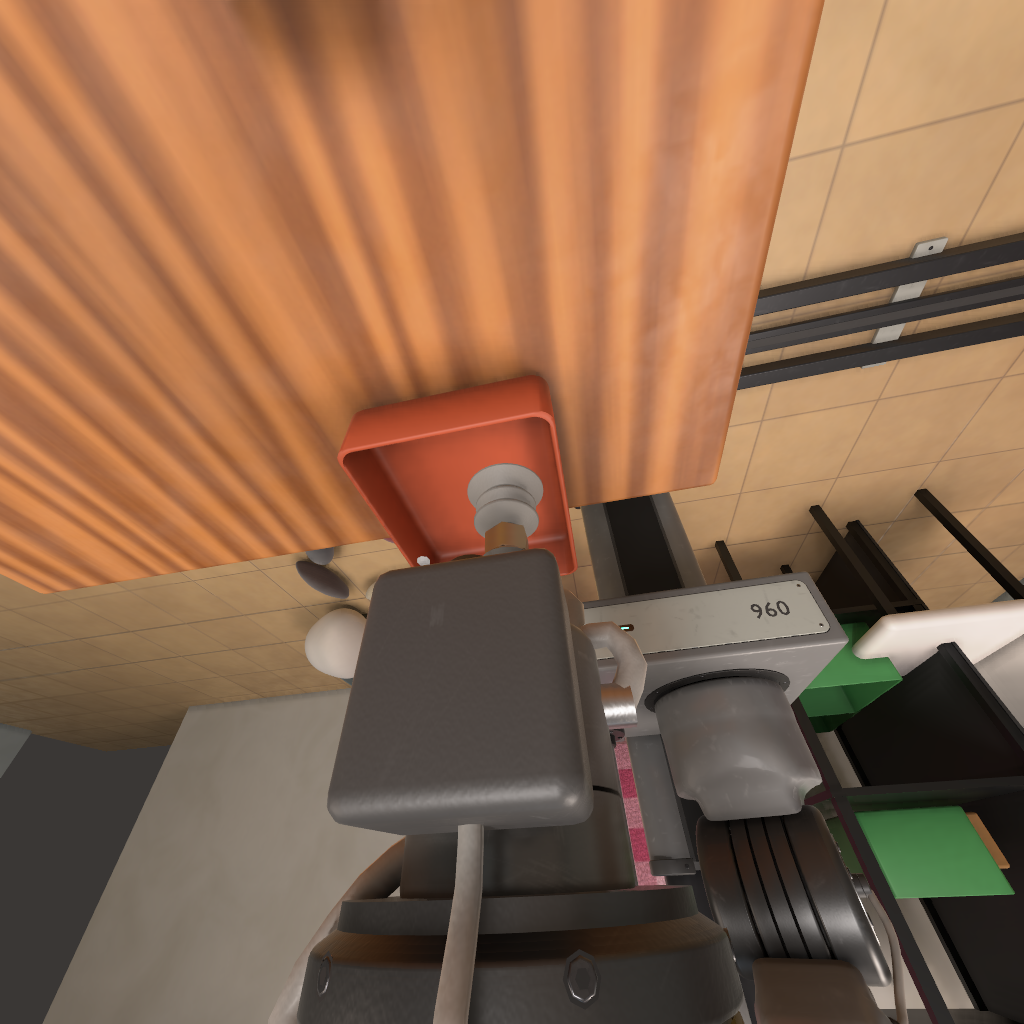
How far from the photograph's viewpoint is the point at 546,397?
272 millimetres

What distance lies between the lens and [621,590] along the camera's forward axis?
787 mm

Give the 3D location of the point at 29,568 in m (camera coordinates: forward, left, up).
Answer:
(0.440, 0.517, -0.060)

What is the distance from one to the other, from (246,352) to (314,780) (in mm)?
2922

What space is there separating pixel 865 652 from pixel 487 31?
176.2 cm

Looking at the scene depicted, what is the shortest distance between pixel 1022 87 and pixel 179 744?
14.397 ft

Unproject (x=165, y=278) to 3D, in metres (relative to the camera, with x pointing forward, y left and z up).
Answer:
(0.238, 0.201, 0.135)

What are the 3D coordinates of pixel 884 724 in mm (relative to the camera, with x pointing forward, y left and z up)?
(1639, -1486, -847)

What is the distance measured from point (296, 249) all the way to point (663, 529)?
78.3 cm

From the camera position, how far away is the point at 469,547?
43.1 cm

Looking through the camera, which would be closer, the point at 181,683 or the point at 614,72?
the point at 614,72

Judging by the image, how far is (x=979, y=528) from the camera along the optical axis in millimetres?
1679

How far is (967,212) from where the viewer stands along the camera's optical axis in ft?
2.818

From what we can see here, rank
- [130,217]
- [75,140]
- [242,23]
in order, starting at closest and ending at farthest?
[242,23], [75,140], [130,217]

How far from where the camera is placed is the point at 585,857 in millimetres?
60

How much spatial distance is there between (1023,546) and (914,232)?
1.796 m

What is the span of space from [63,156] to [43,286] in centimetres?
8.1

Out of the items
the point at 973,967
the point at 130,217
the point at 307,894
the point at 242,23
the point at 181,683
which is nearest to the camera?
the point at 242,23

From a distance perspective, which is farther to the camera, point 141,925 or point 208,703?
point 208,703

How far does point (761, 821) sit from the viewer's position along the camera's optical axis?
1.249 feet

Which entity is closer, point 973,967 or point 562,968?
point 562,968

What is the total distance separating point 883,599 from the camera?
127.0 centimetres

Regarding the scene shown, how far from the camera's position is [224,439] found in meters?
0.324
